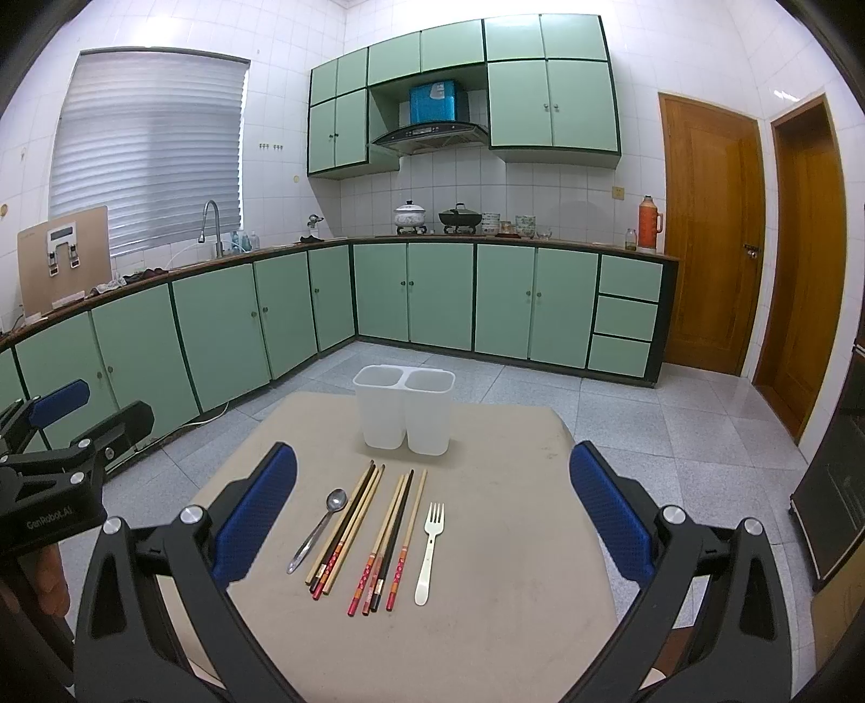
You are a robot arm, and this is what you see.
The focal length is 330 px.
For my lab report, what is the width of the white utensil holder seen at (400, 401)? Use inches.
5.6 inches
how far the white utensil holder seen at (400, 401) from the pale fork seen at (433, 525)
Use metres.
0.187 metres
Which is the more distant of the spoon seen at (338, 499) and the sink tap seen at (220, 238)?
the sink tap
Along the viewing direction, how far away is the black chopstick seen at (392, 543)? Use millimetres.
351 millimetres
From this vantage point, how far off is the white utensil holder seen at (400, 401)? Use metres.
0.486 metres
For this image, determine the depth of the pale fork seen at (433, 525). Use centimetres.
38.0 centimetres
